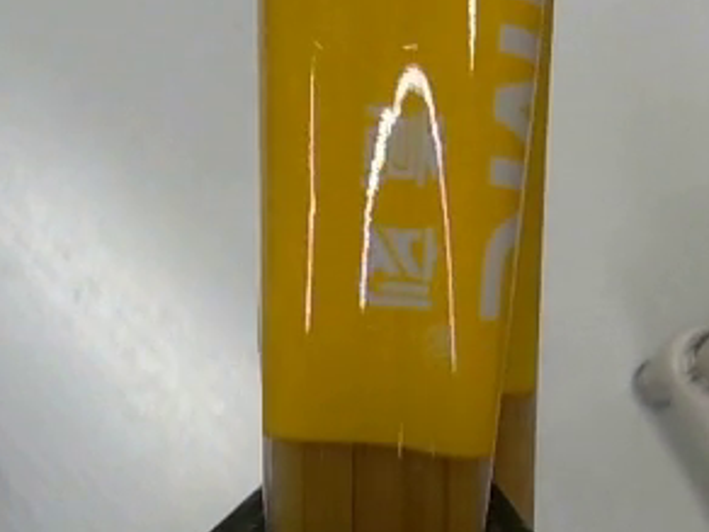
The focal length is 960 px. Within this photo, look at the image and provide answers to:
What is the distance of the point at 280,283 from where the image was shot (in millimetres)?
118

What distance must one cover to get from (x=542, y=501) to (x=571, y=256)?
13.1 cm

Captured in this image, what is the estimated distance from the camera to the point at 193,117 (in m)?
0.504

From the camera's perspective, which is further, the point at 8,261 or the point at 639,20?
the point at 639,20

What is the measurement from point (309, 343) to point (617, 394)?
405 mm

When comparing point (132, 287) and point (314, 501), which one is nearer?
point (314, 501)

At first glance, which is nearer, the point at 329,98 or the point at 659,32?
the point at 329,98

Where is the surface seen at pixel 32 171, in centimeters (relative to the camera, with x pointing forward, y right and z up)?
(49.0, -15.8, 4.5)

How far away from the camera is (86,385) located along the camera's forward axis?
0.466 meters

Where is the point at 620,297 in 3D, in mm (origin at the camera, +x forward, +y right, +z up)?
(503, 142, -17)

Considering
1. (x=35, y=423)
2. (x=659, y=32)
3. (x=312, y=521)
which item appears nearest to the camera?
(x=312, y=521)

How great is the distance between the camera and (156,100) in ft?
1.655

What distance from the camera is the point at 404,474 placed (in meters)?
0.112

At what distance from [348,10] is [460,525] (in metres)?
0.063

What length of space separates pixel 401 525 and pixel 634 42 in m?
0.482

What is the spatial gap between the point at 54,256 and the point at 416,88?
39.5 cm

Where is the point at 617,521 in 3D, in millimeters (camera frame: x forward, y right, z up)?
(473, 136, -131)

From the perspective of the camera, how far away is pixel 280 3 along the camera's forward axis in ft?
0.399

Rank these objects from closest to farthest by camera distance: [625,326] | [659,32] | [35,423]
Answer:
[35,423], [625,326], [659,32]

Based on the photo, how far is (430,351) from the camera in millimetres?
113

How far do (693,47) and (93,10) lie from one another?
327 millimetres

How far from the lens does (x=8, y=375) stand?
0.464m

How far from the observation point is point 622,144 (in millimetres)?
525
